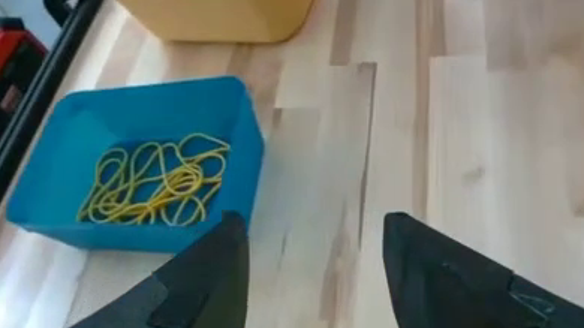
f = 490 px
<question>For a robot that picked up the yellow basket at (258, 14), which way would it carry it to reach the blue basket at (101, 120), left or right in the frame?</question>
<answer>left</answer>
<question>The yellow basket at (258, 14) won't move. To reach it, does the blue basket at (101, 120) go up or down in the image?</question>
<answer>up</answer>
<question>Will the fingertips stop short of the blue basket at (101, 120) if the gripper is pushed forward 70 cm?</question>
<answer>No</answer>
